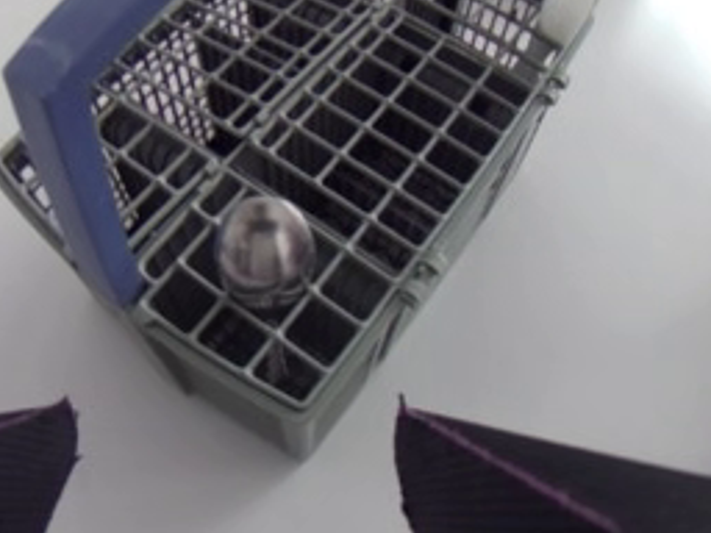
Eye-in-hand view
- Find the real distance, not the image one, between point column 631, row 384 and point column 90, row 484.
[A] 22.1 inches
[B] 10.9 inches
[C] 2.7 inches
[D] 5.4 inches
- B
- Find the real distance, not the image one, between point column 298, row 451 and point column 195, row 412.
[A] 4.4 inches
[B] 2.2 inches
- B
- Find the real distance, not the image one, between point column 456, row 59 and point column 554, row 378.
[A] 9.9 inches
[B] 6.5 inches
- B
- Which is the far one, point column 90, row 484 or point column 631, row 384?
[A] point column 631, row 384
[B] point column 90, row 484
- A
